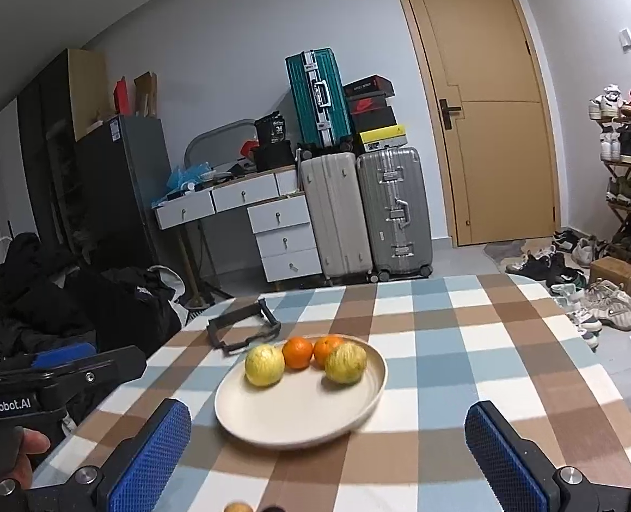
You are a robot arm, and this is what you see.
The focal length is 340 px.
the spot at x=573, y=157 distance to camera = 5.8 feet
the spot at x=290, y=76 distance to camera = 5.6 feet
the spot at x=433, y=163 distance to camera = 7.0 feet
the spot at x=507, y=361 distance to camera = 1.1 feet
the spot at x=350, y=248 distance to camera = 6.1 feet
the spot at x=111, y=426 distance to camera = 1.2 feet
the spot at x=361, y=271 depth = 6.2 feet
